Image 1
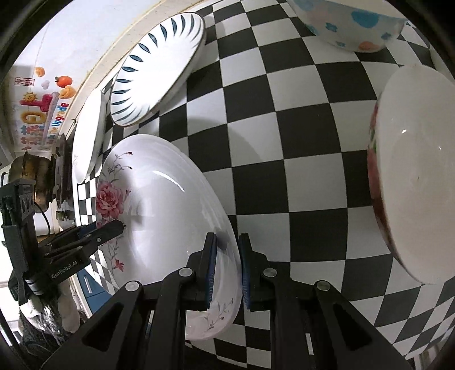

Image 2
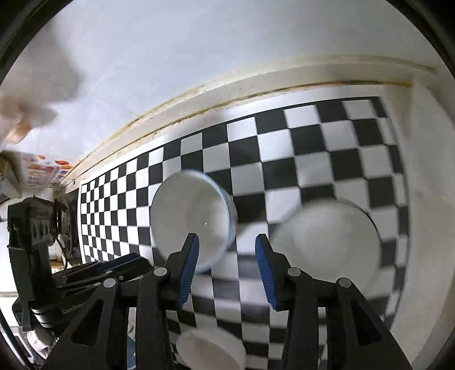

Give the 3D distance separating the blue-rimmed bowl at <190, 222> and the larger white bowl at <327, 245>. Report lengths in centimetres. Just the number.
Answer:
18.9
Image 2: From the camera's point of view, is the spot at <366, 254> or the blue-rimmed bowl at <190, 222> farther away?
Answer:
blue-rimmed bowl at <190, 222>
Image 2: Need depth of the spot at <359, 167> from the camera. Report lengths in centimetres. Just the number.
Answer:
16.7
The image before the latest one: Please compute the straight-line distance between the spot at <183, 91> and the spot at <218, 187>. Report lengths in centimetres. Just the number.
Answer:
11.6
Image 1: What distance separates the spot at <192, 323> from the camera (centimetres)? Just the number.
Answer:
12.8
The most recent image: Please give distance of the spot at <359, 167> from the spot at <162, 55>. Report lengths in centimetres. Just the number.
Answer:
27.3
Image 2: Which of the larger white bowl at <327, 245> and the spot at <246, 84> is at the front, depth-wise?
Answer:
larger white bowl at <327, 245>
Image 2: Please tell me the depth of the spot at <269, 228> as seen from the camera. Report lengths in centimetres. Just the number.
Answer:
21.3
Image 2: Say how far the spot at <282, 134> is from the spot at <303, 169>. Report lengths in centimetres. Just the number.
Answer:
5.4
